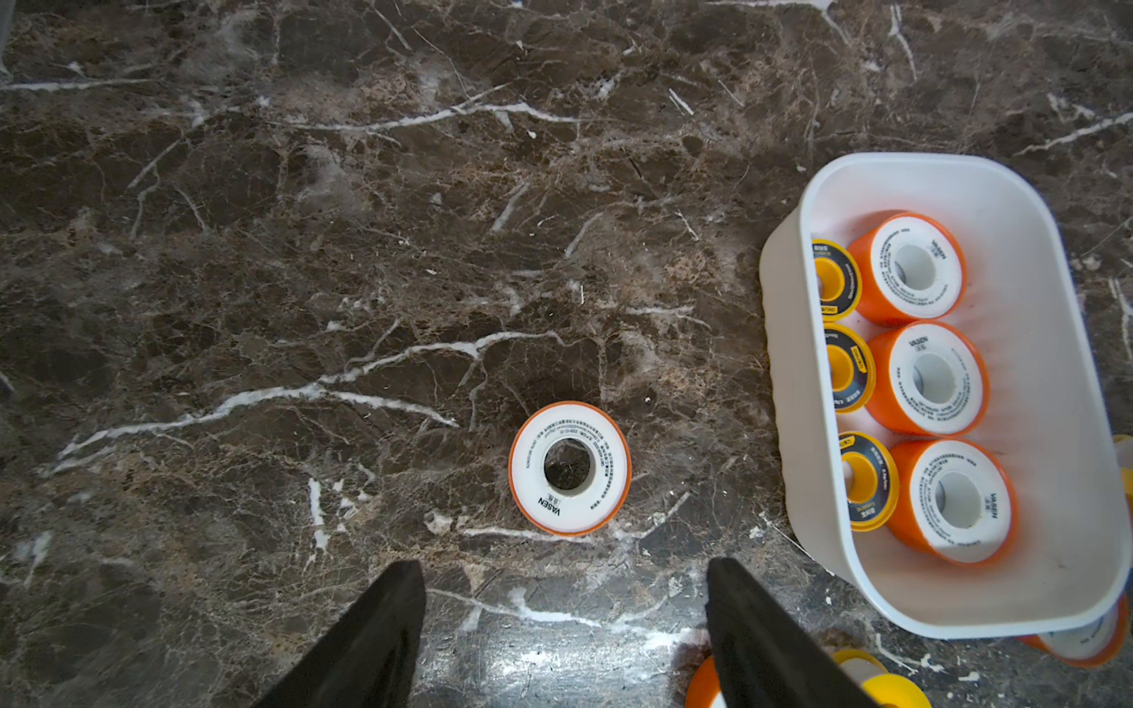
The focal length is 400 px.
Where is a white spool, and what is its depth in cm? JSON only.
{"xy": [568, 512], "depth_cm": 22.8}
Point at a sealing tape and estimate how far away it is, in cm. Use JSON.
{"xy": [910, 259], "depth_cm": 27.2}
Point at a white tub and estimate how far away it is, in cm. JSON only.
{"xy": [973, 608], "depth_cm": 20.7}
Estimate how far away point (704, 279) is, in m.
0.284
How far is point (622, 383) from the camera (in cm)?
26.6
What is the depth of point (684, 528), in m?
0.254
